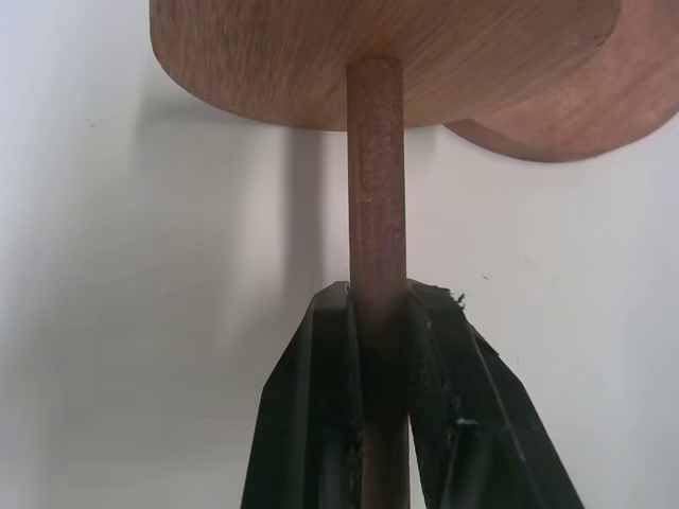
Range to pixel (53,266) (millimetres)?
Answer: Approximately 115 millimetres
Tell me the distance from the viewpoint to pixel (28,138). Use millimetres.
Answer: Approximately 115 millimetres
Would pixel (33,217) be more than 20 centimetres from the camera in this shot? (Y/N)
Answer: N
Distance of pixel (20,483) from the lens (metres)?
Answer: Approximately 0.110 metres
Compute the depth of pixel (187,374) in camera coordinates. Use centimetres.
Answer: Approximately 11.8 centimetres
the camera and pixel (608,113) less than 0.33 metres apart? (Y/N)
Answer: Y
